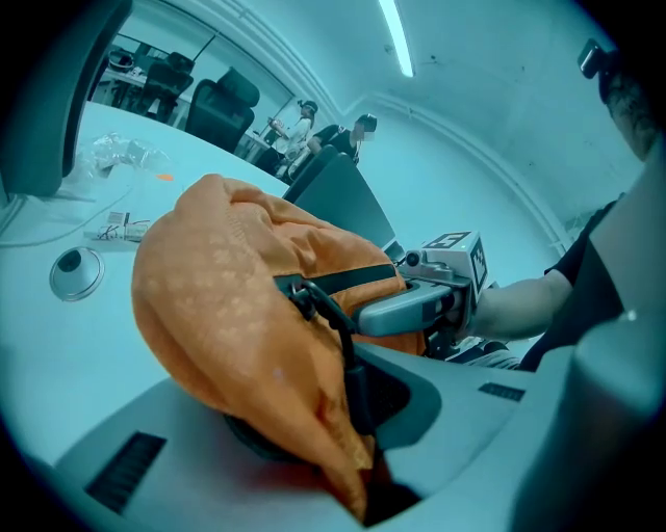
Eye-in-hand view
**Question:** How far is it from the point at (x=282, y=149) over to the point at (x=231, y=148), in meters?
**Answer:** 0.99 m.

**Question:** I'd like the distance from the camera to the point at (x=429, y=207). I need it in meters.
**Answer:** 1.86 m.

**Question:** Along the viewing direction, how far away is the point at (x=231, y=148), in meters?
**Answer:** 0.83 m.

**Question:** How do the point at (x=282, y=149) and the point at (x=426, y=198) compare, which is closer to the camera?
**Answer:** The point at (x=282, y=149).

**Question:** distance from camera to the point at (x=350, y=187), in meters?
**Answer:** 0.35 m.

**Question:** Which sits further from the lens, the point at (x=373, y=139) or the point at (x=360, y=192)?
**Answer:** The point at (x=373, y=139).

